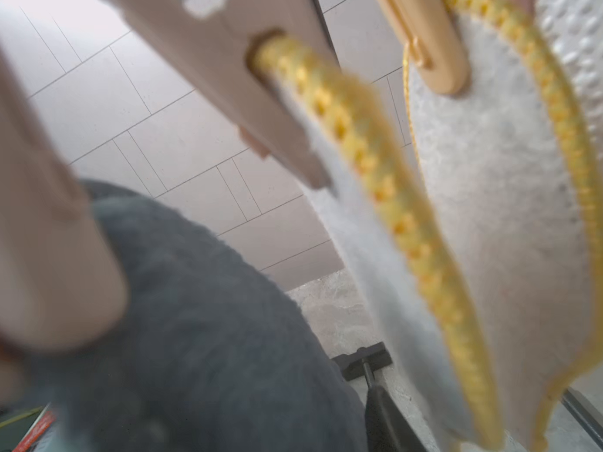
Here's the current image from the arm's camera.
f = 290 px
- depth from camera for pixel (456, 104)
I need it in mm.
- I'd estimate 85 millimetres.
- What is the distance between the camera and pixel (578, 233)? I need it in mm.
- Its depth is about 79 millimetres.
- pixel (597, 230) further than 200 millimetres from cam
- No.
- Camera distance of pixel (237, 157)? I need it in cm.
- Around 63.2 centimetres.
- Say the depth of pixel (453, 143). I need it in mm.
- It's about 95 millimetres away.
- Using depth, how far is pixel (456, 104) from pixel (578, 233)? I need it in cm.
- Straight line: 4.7 centimetres.
